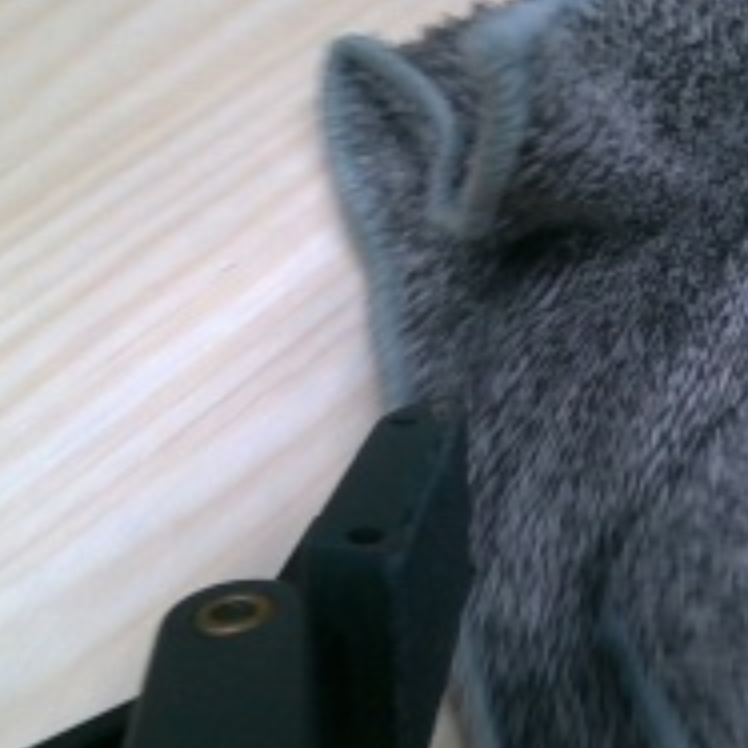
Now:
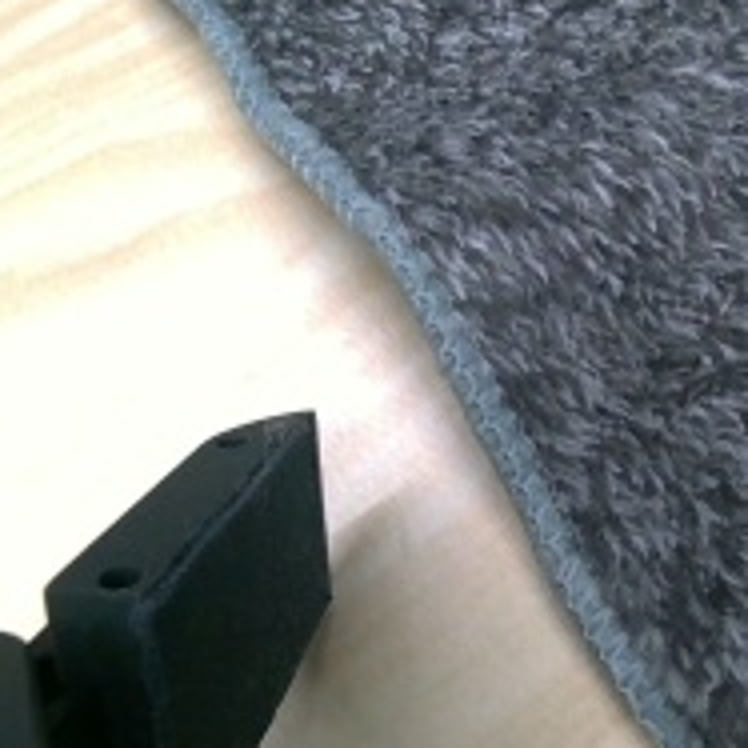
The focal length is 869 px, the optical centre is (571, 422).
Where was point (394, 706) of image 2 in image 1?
out of view
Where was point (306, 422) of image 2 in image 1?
on the gripper
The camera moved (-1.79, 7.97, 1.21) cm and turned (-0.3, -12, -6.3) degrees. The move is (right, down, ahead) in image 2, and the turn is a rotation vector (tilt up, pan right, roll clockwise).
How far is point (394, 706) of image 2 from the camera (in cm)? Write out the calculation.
Match in image 1: out of view, so can't triangulate
Depth by eye ~ 9.8 cm
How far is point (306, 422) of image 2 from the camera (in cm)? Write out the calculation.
Match in image 1: it moves with the camera, so can't triangulate
Depth by eye ~ 8.5 cm
